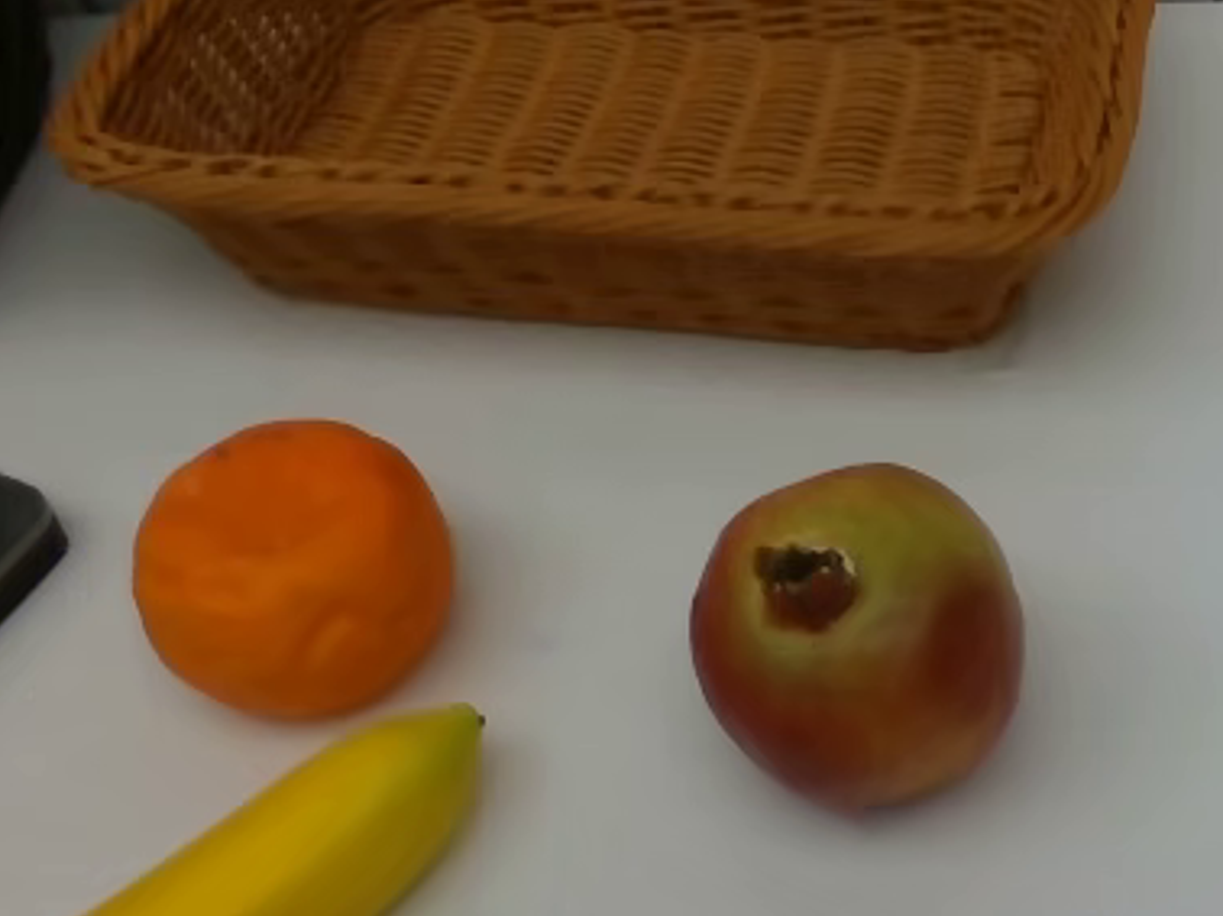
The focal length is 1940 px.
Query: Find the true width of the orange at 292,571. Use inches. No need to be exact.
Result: Close to 3 in.
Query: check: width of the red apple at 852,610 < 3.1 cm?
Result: no
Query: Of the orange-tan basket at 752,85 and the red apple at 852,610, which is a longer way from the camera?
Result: The orange-tan basket is deeper.
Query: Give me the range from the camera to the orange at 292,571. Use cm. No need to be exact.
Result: Somewhere near 45 cm.
